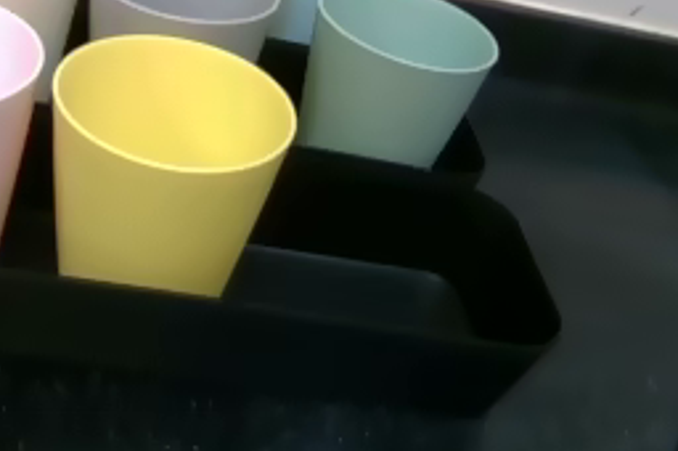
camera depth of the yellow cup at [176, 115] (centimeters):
30.5
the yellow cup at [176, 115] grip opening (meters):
0.064
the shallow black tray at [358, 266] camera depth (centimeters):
35.7
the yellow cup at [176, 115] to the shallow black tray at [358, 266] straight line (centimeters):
10.8
